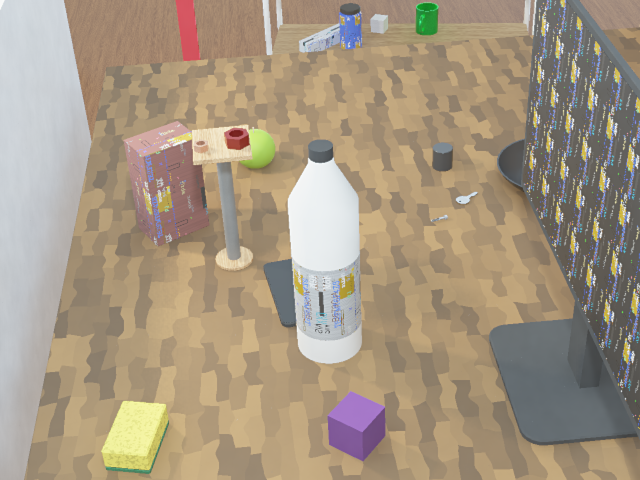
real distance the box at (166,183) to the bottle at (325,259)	0.39 metres
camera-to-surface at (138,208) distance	1.62 metres
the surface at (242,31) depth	3.92 metres
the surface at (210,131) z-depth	1.48 metres
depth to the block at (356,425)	1.21 metres
